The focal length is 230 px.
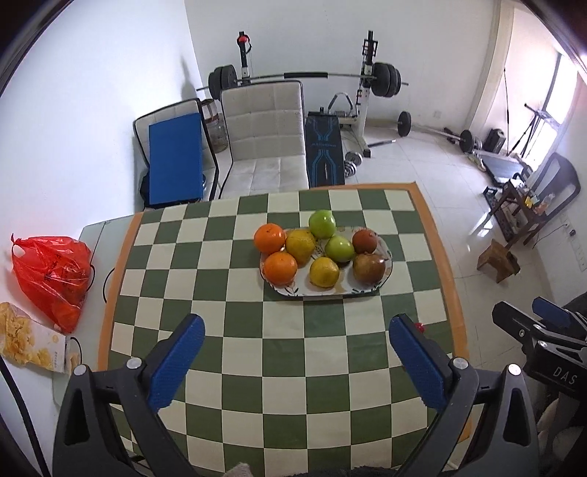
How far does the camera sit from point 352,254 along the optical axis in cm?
44.2

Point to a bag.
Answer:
(51, 271)

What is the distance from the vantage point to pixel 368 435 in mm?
290

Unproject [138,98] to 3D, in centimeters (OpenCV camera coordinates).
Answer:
(-88.0, -84.5, 81.1)

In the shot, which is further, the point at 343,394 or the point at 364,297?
the point at 364,297

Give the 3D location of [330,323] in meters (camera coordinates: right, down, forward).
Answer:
(0.068, 0.144, 0.412)

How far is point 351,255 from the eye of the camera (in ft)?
1.445

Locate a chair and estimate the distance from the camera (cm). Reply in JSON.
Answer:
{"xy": [264, 146], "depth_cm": 108.9}

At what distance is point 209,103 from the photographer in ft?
5.118

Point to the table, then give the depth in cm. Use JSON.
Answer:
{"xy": [257, 367], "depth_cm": 37.3}

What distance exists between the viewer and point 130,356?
370 millimetres

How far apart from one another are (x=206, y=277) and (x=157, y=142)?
86.6 cm

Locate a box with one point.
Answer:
(29, 339)

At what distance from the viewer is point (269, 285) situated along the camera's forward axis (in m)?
0.427

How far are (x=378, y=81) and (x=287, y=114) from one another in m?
1.049

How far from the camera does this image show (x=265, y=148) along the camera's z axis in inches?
43.29

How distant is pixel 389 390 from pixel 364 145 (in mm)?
1960

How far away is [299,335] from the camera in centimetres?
40.3

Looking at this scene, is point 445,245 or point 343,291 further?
point 445,245

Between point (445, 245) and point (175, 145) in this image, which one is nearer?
point (175, 145)

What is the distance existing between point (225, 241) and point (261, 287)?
151mm
